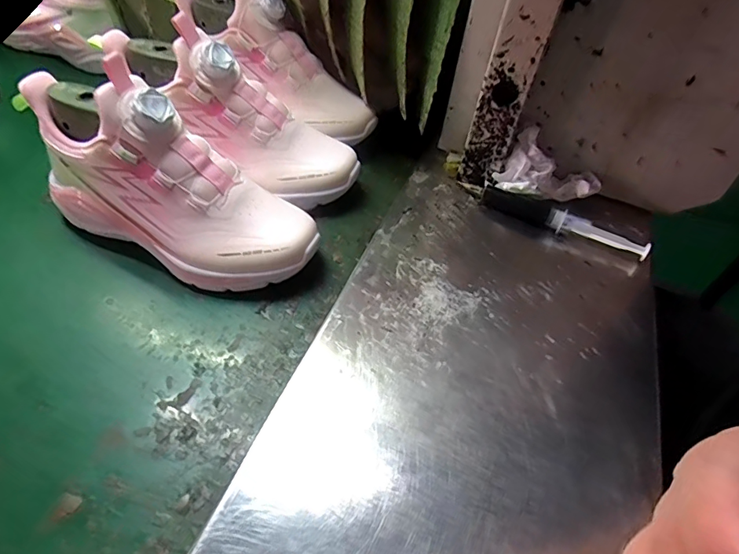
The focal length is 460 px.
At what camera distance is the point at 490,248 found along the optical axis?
411mm

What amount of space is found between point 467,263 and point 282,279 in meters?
0.155

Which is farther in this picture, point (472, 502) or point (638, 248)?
point (638, 248)

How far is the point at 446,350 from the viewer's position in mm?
330

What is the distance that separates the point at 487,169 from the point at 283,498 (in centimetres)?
34.5

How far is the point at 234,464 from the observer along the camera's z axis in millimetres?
291

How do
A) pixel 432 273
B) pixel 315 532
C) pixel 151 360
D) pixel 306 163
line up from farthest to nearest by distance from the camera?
pixel 306 163 > pixel 432 273 > pixel 151 360 > pixel 315 532

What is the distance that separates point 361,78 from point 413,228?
0.628 feet

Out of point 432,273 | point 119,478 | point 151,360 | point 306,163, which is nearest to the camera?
point 119,478

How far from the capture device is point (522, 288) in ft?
1.242

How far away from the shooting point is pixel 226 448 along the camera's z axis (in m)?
0.297

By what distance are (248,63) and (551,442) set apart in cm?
46.6

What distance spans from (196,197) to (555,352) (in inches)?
11.69

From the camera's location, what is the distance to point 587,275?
395 millimetres

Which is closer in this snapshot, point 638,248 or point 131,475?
point 131,475

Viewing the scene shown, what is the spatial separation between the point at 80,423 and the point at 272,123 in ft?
0.953

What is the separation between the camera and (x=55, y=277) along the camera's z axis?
378 mm

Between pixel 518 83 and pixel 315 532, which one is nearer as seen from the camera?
pixel 315 532

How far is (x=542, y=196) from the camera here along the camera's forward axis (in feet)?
1.477

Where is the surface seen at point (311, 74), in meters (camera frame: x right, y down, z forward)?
(-0.063, -0.220, 0.499)

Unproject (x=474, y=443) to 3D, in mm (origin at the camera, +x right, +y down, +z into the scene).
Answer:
(65, 103, 286)

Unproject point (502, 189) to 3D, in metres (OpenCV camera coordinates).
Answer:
(0.128, -0.084, 0.444)

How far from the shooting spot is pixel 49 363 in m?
0.327
